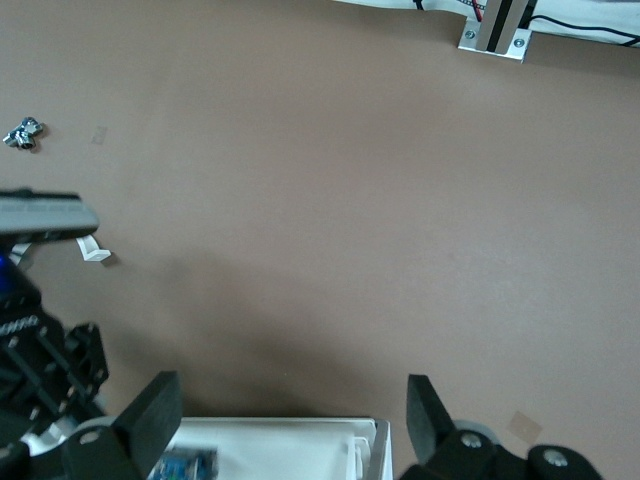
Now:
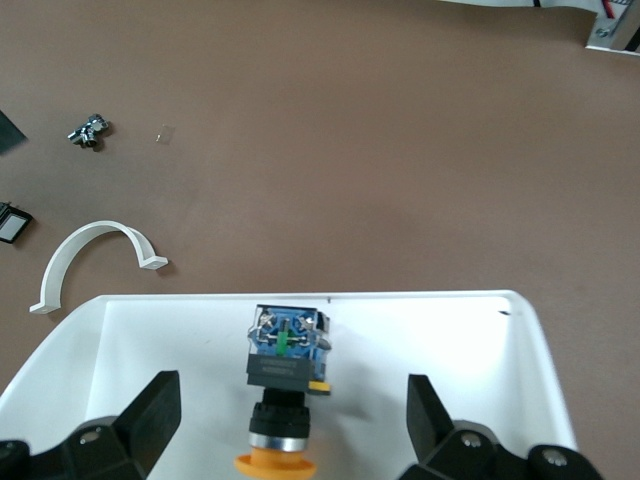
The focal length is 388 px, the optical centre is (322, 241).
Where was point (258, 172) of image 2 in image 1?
[185, 168]
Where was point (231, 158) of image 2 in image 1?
[160, 156]
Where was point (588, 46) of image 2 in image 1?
[459, 46]
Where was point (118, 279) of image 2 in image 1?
[67, 272]
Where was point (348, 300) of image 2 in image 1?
moved
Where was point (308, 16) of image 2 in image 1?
[223, 16]
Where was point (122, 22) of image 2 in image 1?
[44, 20]
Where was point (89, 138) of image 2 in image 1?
[24, 141]
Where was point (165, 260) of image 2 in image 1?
[108, 252]
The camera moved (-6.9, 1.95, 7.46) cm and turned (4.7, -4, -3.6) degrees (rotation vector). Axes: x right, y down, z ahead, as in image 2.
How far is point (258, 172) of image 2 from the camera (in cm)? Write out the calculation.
Same point in image 1: (185, 168)
Lens distortion: small
Corrected for the turn = (185, 168) rotated by (-4.7, 4, 3.6) degrees = (220, 194)
Shift in x = 220 - 258 = -38 px
Pixels from centre = 220 - 322 = -102 px
Depth = (focal length × move right - pixels from centre × move ahead) / shift = (388 × (-6.9) - (-102) × 7.46) / (-38) = (-2677.2 - (-760.92)) / (-38) = -1916.28 / (-38) = 50.4 cm
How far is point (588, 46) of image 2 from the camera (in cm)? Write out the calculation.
Same point in image 1: (459, 46)
Lens distortion: small
Corrected for the turn = (459, 46) rotated by (-4.7, 4, 3.6) degrees = (496, 89)
Shift in x = 496 - 588 = -92 px
Pixels from centre = 496 - 322 = 174 px
Depth = (focal length × move right - pixels from centre × move ahead) / shift = (388 × (-6.9) - 174 × 7.46) / (-92) = (-2677.2 - 1298.04) / (-92) = -3975.24 / (-92) = 43.2 cm
